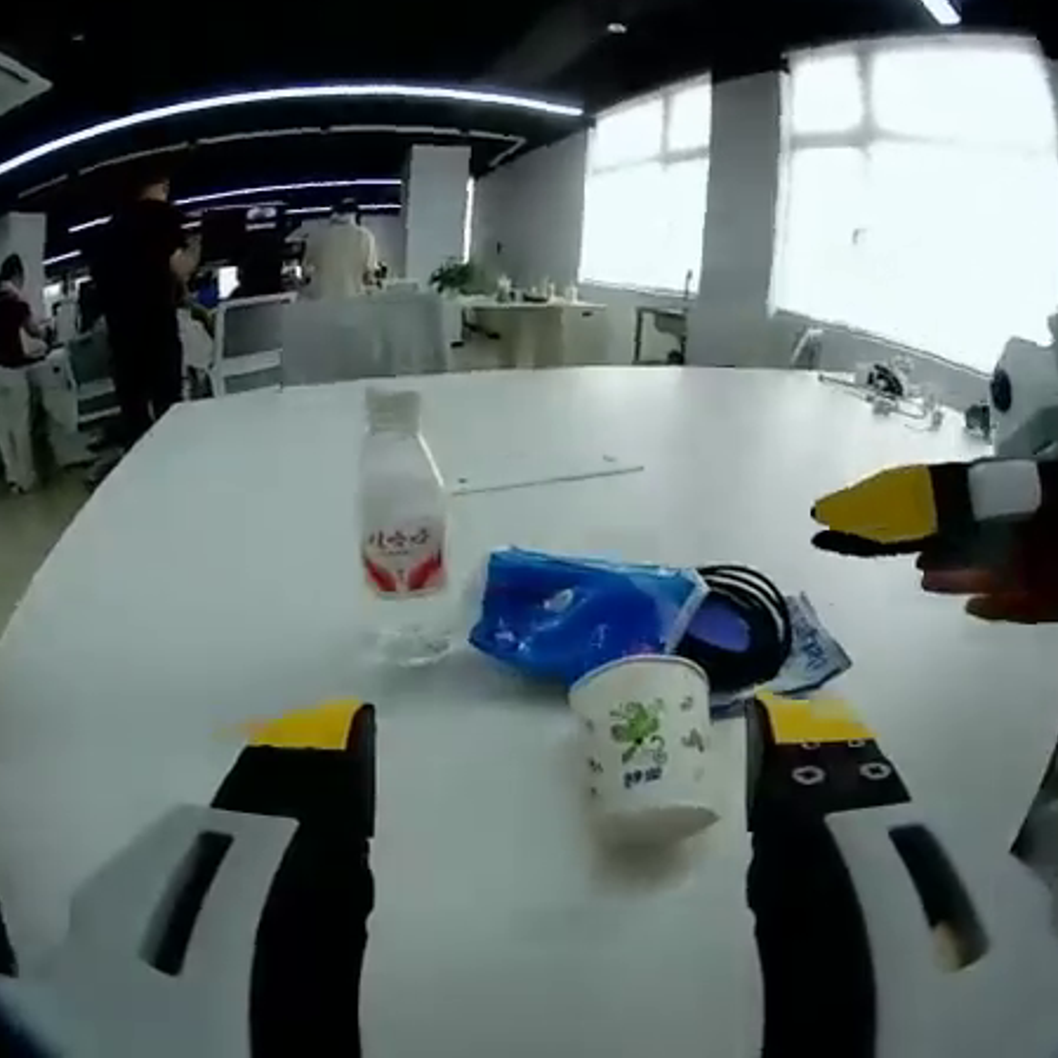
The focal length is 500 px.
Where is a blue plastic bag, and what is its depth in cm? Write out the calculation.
Pixel: (559, 616)
Opposite edges: (482, 609), (681, 633)
Size in the image = √((681 − 482)² + (633 − 609)²) = 200 px
Actual size ≈ 12.0 cm
Depth = focal length × actual size ÷ size in the image = 500 × 12.0 ÷ 200 = 30.0 cm
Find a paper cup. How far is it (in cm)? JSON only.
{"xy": [644, 705], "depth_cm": 21.2}
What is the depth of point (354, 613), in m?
0.336
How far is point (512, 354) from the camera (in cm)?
403.4
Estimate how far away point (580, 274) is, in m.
4.584
